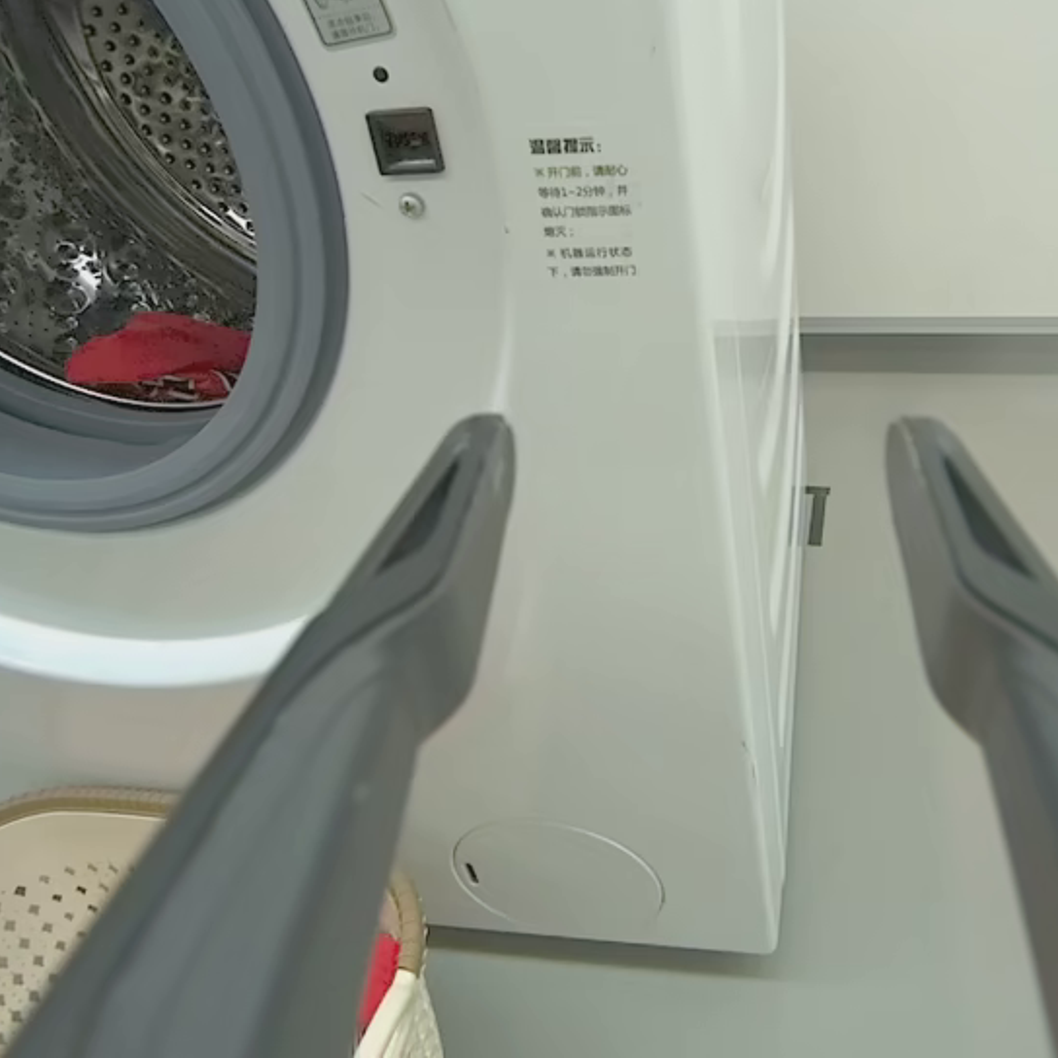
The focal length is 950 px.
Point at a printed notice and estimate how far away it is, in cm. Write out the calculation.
Position in the image: (590, 199)
Edge pixels: (581, 137), (597, 280)
Size in pixels = sqrt((597 - 581)^2 + (280 - 137)^2) = 144 px
Actual size: about 4.1 cm
Distance = focal length * actual size / size in pixels = 950 * 4.1 / 144 = 27.0 cm
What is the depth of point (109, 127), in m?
0.680
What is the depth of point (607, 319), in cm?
29.3
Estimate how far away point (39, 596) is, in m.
0.427
